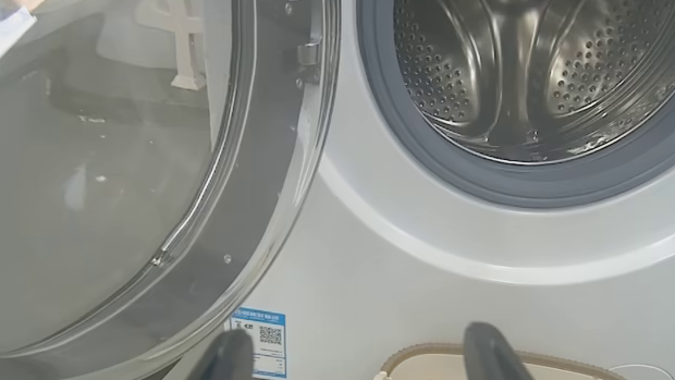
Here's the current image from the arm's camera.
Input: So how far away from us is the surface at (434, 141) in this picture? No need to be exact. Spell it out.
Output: Fifty centimetres.
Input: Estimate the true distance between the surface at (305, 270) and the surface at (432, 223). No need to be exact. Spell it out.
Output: Fourteen centimetres.
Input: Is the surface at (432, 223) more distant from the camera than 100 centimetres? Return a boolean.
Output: False
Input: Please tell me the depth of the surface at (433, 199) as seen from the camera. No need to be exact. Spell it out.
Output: Fifty-one centimetres.
